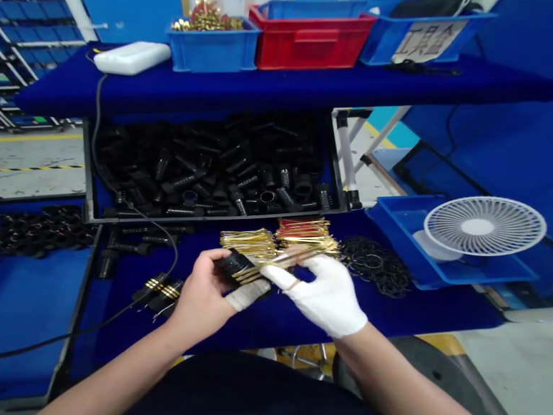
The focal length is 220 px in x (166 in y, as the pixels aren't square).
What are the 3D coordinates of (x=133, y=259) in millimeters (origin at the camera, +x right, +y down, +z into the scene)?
(-360, 174, 488)

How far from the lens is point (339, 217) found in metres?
0.79

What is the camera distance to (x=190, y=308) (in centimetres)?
22.4

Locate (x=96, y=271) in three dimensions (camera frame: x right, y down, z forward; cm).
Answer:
(-43.2, 20.5, 44.3)

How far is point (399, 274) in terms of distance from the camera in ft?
1.86

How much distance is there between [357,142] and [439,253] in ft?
8.65

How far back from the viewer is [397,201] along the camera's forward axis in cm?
66.4

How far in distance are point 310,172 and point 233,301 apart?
0.49 m

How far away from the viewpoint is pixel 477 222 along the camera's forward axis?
52.9 cm

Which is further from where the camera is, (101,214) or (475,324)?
(475,324)

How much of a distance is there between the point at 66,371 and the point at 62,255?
461mm

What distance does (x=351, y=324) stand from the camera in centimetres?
23.9

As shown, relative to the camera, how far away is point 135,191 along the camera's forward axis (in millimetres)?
505

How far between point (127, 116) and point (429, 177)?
0.87 m

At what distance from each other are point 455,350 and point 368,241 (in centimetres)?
147.9

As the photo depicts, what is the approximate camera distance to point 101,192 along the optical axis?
46.7 cm

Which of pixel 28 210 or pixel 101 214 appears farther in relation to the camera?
pixel 28 210

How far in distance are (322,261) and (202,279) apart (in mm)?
139

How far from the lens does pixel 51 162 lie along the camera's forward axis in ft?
6.67

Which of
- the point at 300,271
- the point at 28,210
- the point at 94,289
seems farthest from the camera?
the point at 28,210

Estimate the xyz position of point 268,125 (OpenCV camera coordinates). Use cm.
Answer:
(-2.7, -27.1, 58.9)

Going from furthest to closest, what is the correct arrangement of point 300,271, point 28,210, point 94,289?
point 28,210 → point 94,289 → point 300,271
